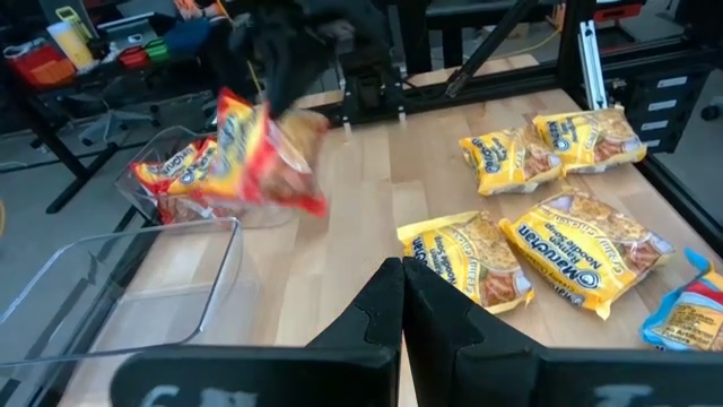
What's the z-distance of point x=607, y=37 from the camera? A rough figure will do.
Point x=607, y=37 is at a depth of 2551 millimetres.
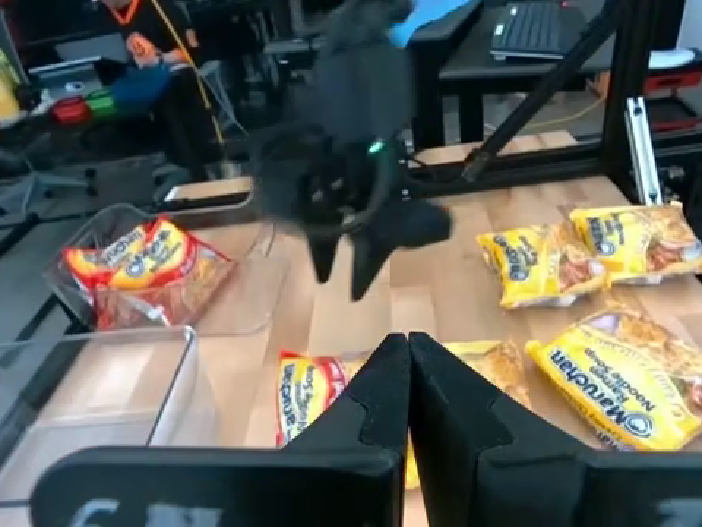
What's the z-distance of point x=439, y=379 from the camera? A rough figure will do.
Point x=439, y=379 is at a depth of 79 millimetres.
